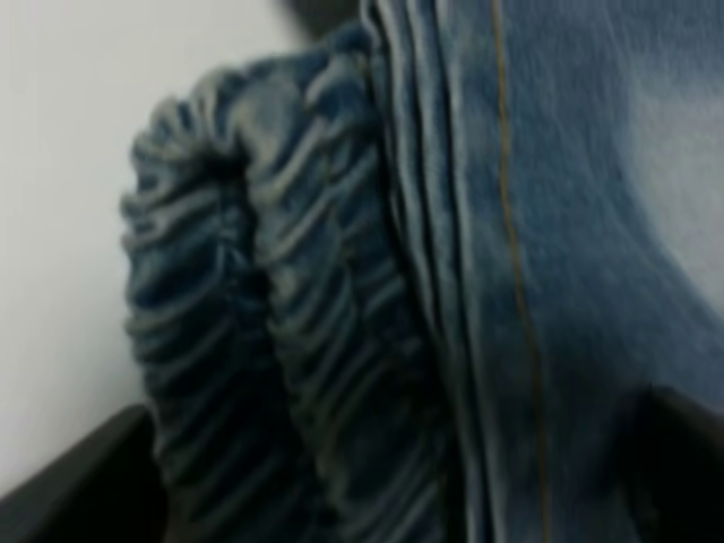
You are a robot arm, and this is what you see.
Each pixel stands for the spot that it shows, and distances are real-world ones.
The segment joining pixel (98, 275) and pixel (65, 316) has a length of 0.8 cm.
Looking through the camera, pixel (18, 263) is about 9.7 cm away.
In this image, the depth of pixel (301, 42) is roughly 13.1 cm.
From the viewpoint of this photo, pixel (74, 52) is 10.5 cm away.
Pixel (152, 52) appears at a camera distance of 11.3 cm.
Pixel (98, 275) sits 10.5 cm from the camera.
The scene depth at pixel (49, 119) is 10.1 cm.
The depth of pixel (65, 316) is 10.1 cm.
